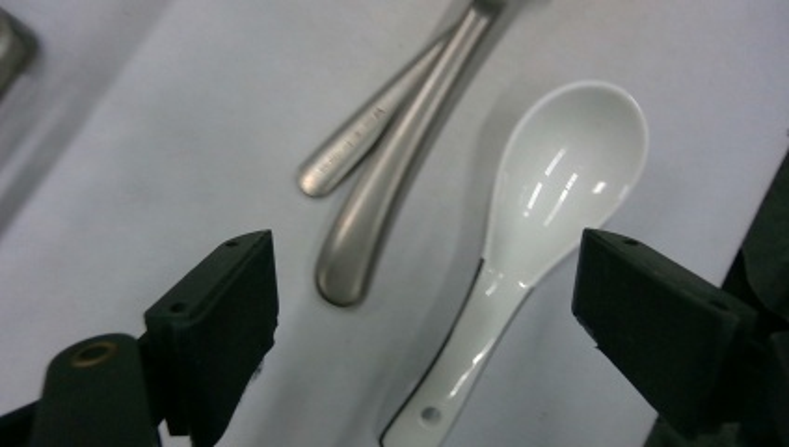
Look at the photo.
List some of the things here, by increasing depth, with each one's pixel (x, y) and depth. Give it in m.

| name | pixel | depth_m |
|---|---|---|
| metal object | [203, 341] | 0.078 |
| metal object | [347, 261] | 0.136 |
| white ceramic spoon | [581, 149] | 0.136 |
| metal object | [328, 166] | 0.140 |

